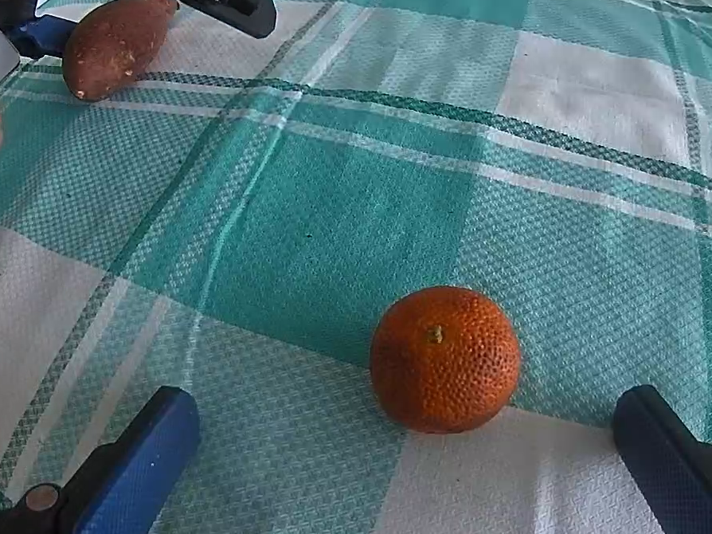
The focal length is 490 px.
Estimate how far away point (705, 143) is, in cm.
16.5
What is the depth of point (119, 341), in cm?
11.9
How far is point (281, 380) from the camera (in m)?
0.114
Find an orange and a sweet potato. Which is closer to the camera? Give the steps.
Orange: at (445, 359), depth ≈ 9.2 cm
Sweet potato: at (111, 45), depth ≈ 16.7 cm
Depths: 9.2 < 16.7
Closer to the camera: orange
